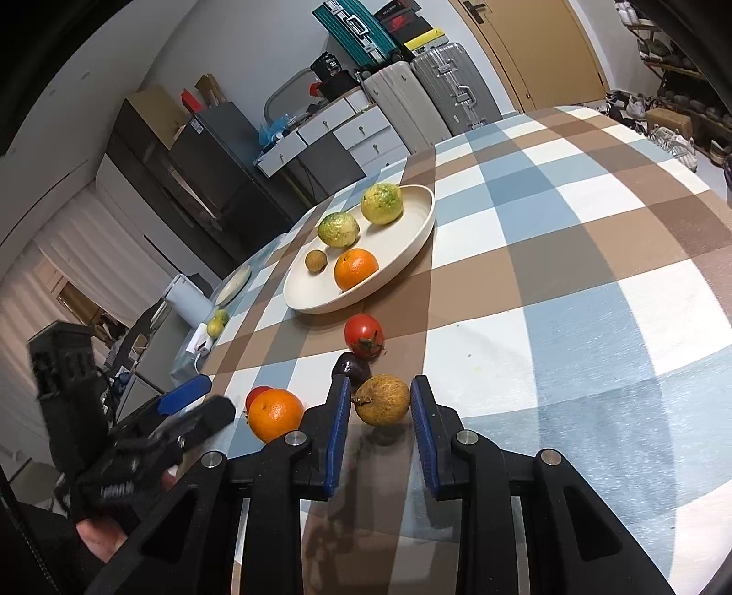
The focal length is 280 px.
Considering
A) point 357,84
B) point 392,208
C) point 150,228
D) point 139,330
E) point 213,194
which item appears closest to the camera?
point 392,208

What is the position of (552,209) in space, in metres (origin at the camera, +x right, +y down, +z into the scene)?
(0.144, -0.089, 0.189)

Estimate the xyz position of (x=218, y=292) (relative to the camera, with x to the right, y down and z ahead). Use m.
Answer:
(-0.773, -0.119, 1.191)

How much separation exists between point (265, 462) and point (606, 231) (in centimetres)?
23.2

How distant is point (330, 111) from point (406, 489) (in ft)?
6.35

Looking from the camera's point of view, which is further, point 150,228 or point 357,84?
point 150,228

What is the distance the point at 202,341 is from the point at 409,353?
0.80 metres

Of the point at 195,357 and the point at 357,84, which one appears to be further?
the point at 357,84

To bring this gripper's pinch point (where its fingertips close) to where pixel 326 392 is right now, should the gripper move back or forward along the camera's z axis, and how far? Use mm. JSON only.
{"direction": "forward", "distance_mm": 75}

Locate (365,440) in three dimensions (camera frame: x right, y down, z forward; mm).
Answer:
(-8, 74, 158)

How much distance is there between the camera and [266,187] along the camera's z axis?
1876 millimetres

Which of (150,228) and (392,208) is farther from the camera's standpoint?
(150,228)

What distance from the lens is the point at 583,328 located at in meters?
0.12

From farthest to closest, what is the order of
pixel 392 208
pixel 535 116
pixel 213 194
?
pixel 213 194
pixel 535 116
pixel 392 208

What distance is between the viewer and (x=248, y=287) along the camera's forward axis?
886mm

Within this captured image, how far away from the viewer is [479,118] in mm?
1293

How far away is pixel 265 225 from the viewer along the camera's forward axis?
2129mm

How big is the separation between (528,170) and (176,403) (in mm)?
421

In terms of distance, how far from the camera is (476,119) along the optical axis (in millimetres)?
1300

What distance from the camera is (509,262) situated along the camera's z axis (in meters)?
0.18

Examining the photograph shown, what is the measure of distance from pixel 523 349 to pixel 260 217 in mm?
2354

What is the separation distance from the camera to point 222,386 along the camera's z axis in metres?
0.32

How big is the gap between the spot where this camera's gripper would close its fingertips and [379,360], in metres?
0.07

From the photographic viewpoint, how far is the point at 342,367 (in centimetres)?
17.7

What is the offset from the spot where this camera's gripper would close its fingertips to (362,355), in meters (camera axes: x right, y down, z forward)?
(-0.013, -0.010, 0.060)

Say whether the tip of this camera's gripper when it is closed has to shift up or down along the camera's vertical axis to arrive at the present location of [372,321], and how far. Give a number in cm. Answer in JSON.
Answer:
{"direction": "up", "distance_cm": 3.4}

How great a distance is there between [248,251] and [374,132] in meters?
1.61
